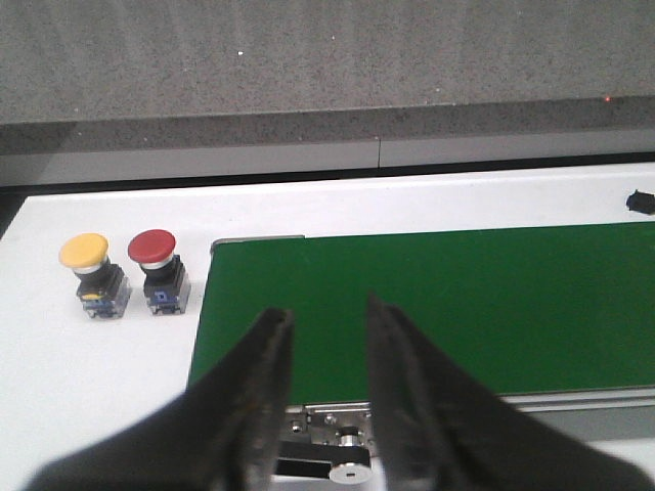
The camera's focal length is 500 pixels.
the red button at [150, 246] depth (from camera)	0.416 metres.
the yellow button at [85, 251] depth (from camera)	0.413 metres.
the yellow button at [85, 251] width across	0.037 metres.
